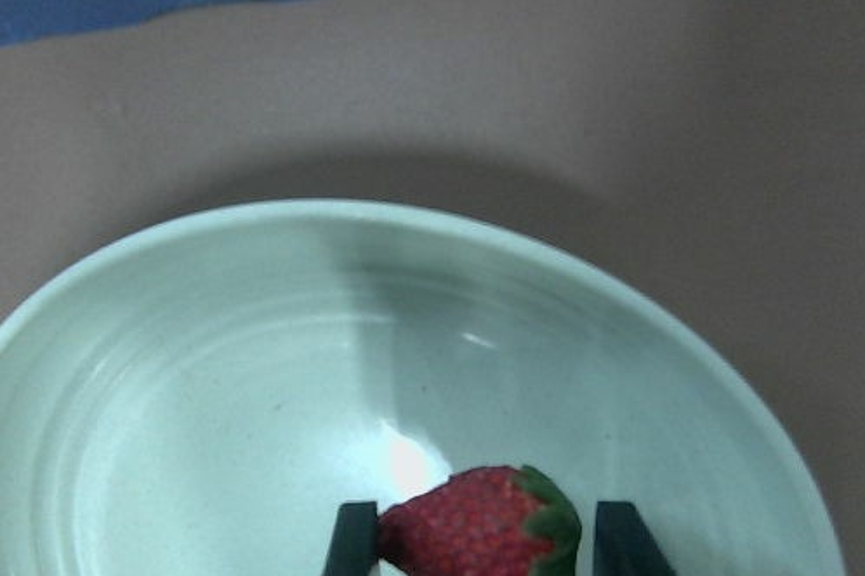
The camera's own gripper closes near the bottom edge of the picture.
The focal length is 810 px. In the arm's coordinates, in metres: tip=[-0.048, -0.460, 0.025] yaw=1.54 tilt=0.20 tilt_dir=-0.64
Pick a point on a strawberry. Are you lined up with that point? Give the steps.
Strawberry: at (488, 542)
Spot straight below the gripper: (489, 552)
Offset right in the picture ≈ 0.001 m
Offset up in the picture ≈ 0.008 m
Picture right, in the arm's axes = (cos(yaw), sin(yaw)) = (cos(1.54), sin(1.54)) = (0.031, 1.000)
Picture up, in the arm's axes = (-sin(yaw), cos(yaw)) = (-1.000, 0.031)
Move = offset right * picture right + offset up * picture up = 0.001 * (0.031, 1.000) + 0.008 * (-1.000, 0.031) = (-0.008, 0.001) m
Goal = tip + move = (-0.048, -0.460) + (-0.008, 0.001) = (-0.056, -0.459) m
Length of the move = sqrt((-0.008)^2 + 0.001^2) = 0.008 m
Lined up (within 0.02 m)? 0.008 < 0.02, so yes
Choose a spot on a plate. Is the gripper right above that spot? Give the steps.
Plate: at (245, 368)
Spot straight below the gripper: (489, 552)
Offset right in the picture ≈ -0.053 m
Offset up in the picture ≈ 0.029 m
Picture right, in the arm's axes = (cos(yaw), sin(yaw)) = (cos(1.54), sin(1.54)) = (0.031, 1.000)
Picture up, in the arm's axes = (-sin(yaw), cos(yaw)) = (-1.000, 0.031)
Move = offset right * picture right + offset up * picture up = -0.053 * (0.031, 1.000) + 0.029 * (-1.000, 0.031) = (-0.031, -0.052) m
Goal = tip + move = (-0.048, -0.460) + (-0.031, -0.052) = (-0.079, -0.512) m
Length of the move = sqrt((-0.031)^2 + (-0.052)^2) = 0.061 m
Lined up (within 0.02 m)? 0.061 >= 0.02, so no
